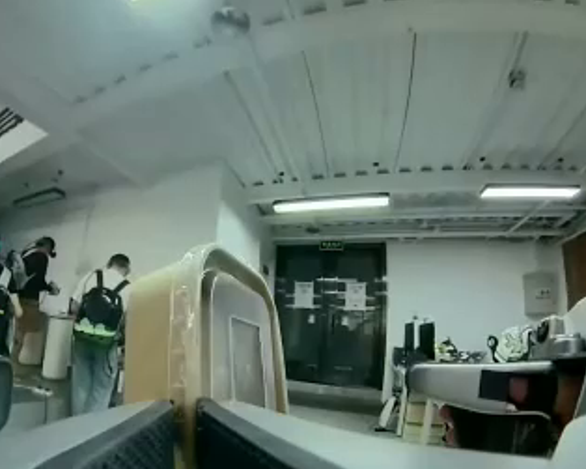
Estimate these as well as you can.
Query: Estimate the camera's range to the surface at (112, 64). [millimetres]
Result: Around 1695 mm.
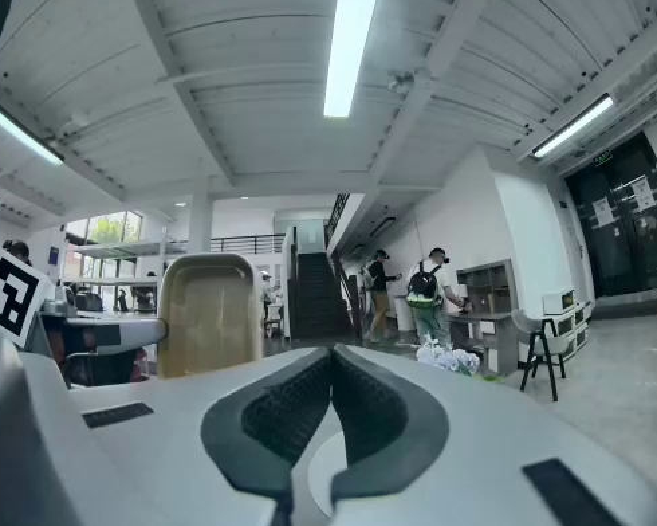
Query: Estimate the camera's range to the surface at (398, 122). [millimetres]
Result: Around 1829 mm.
